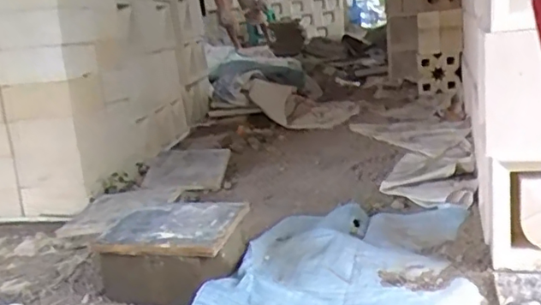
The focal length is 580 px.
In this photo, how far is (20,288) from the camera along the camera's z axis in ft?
3.81

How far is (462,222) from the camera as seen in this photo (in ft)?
4.13

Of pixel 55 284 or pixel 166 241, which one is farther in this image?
pixel 55 284

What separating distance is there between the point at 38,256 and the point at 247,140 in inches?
51.14

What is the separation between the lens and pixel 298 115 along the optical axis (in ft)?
9.53

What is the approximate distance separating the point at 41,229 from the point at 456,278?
3.628ft

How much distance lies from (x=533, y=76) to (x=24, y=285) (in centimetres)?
104.0

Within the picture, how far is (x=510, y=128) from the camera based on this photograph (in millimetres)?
950

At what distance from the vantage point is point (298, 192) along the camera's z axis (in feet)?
5.65

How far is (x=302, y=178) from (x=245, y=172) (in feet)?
0.78

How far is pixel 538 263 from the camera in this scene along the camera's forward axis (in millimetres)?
994

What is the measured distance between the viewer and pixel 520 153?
0.95 m

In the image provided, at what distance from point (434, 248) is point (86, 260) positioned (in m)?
0.76

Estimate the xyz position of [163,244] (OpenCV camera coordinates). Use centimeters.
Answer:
(-18.9, 16.4, 102.2)

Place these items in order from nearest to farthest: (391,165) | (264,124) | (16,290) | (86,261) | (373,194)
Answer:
(16,290), (86,261), (373,194), (391,165), (264,124)

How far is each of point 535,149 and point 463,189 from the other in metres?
0.45

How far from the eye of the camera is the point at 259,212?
1534mm

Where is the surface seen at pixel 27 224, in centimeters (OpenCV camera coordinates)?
(-67.6, 19.9, 160.2)

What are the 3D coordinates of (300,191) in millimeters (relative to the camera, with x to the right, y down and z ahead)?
(89, 117, 1730)

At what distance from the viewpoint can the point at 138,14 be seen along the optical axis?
271.8 centimetres

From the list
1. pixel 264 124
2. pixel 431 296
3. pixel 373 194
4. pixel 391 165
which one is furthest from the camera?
pixel 264 124

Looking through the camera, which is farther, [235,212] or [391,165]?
[391,165]

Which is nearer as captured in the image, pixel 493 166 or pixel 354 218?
pixel 493 166
